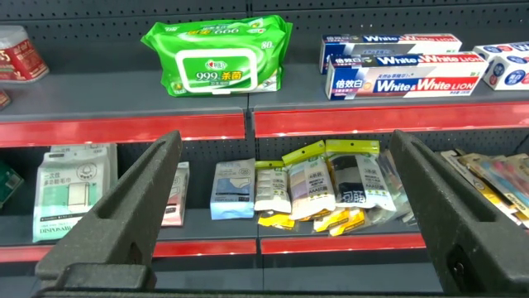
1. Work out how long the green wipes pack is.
~18.4 cm.
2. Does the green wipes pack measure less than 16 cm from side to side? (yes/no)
Yes.
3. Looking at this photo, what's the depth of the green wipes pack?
~39.1 cm.
